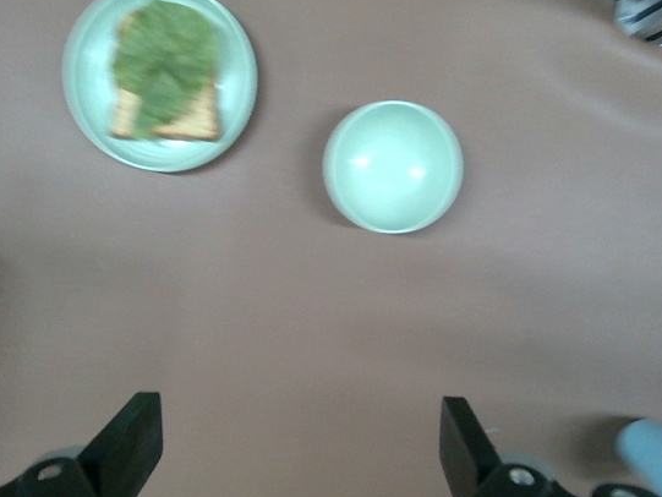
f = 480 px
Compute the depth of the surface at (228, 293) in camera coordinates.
The depth is 54.9 centimeters.
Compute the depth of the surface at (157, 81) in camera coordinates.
The depth is 49.3 centimeters.
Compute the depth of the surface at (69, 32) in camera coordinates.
The depth is 52.0 centimeters.
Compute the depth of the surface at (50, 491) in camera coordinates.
The depth is 9.9 centimeters.
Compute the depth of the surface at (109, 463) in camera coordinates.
The depth is 11.8 centimeters.
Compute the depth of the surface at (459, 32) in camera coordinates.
The depth is 52.7 centimeters.
